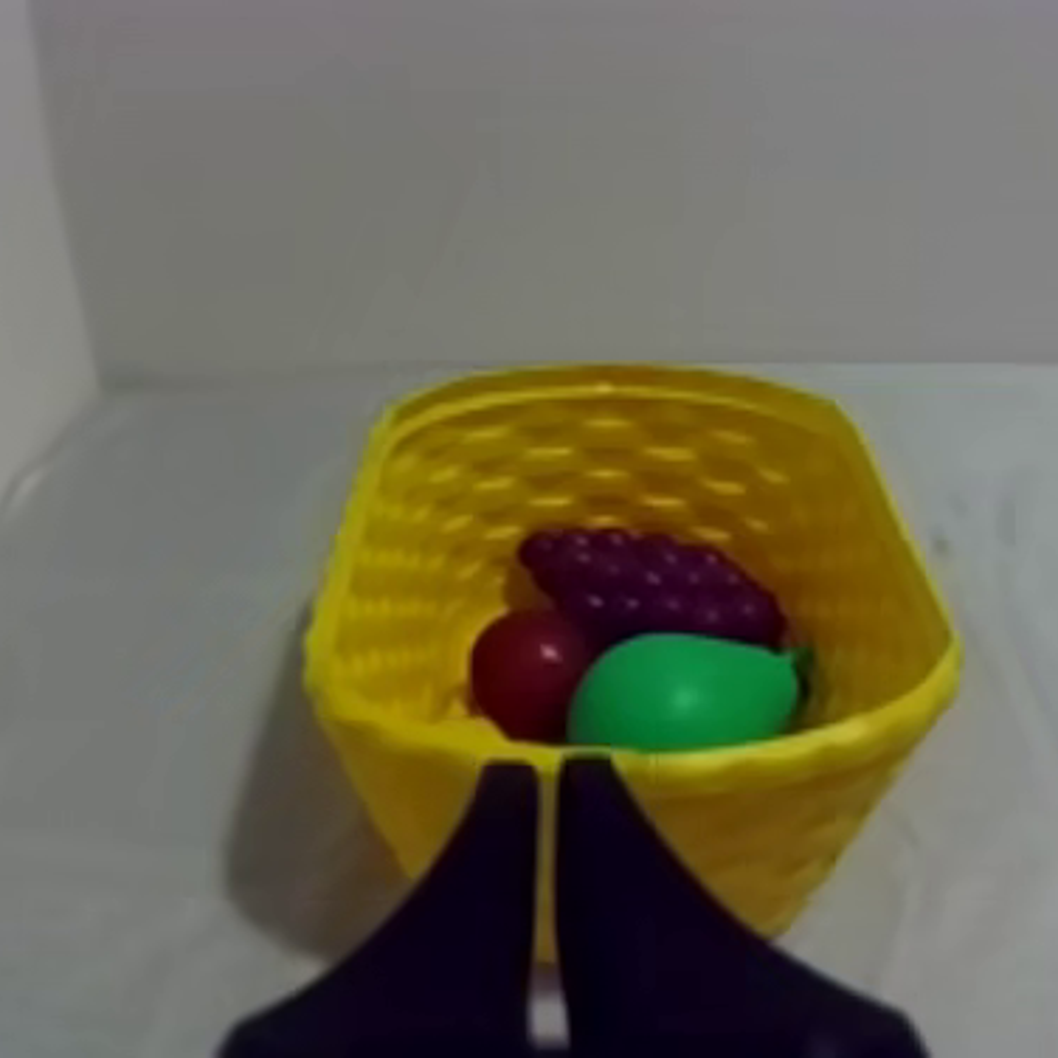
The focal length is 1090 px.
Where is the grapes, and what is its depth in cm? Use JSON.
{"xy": [651, 583], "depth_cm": 41.8}
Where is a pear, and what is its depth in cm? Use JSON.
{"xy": [687, 690], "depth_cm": 34.6}
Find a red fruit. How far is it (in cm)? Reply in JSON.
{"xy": [527, 673], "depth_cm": 39.2}
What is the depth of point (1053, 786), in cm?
35.9
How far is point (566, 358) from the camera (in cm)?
69.8
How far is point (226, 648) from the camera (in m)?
0.47
